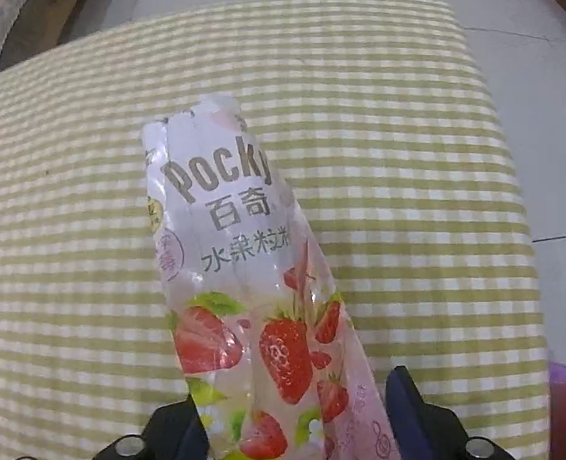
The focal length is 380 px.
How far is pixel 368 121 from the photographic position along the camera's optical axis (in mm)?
148

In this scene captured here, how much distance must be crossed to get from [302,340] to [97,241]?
0.345ft

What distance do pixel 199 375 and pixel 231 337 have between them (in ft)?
0.04

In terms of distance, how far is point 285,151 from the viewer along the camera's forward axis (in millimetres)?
147

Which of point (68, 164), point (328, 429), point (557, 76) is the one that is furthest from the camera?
point (557, 76)

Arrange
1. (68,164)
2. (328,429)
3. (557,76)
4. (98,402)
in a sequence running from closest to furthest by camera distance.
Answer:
1. (328,429)
2. (98,402)
3. (68,164)
4. (557,76)

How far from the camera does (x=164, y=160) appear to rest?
0.09m

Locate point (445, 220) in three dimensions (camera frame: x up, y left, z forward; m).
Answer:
(0.005, -0.059, 0.129)

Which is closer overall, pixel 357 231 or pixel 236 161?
pixel 236 161

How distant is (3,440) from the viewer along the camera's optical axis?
0.12 meters

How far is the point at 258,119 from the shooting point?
0.15 meters

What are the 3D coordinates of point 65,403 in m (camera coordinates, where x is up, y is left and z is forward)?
(-0.065, 0.088, 0.119)

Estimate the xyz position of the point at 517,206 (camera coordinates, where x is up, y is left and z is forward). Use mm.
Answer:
(12, -92, 128)

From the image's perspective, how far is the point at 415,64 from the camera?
15.9cm

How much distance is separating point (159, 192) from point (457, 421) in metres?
0.09

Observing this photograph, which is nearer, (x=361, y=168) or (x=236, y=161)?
(x=236, y=161)

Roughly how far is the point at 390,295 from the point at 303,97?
0.299 ft

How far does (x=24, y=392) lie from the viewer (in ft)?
0.40

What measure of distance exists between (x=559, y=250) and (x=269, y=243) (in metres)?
0.70

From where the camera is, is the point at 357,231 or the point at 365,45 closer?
the point at 357,231

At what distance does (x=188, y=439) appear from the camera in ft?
0.25

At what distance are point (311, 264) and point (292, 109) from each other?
0.09 m

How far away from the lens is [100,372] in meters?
0.12
